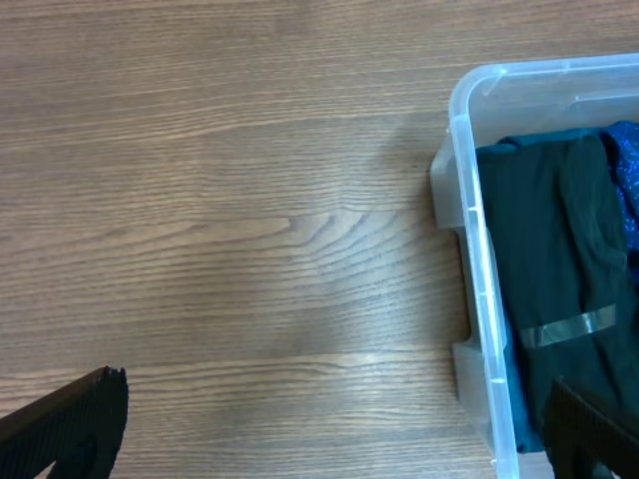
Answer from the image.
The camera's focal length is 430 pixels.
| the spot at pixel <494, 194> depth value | 11.1 inches |
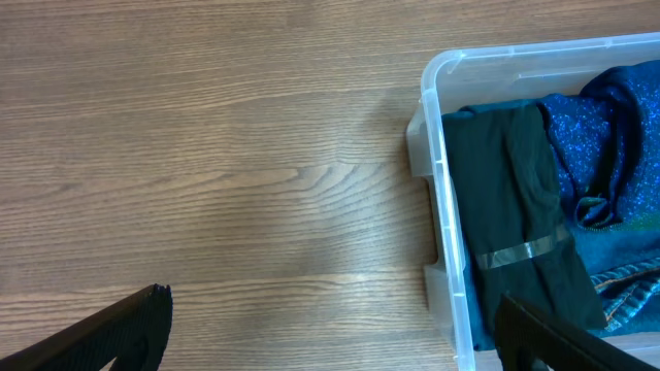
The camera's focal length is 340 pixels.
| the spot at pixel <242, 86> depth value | 15.7 inches |
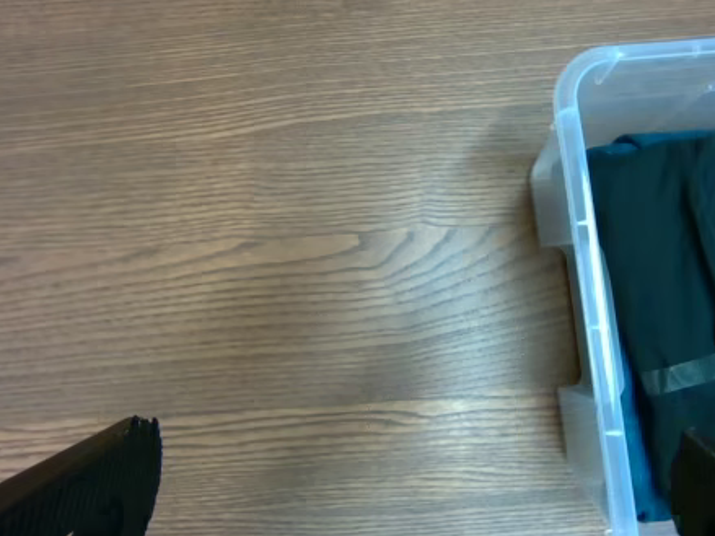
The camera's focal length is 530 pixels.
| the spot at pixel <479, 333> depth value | 15.0 inches |
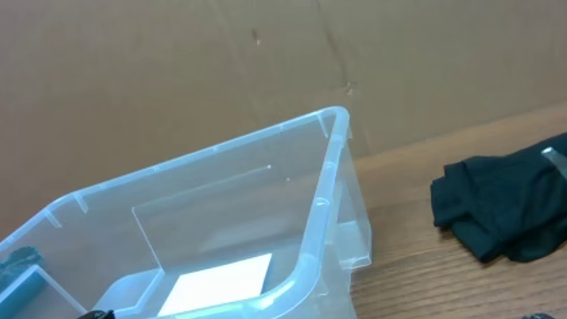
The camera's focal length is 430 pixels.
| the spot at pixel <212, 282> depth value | 18.7 inches |
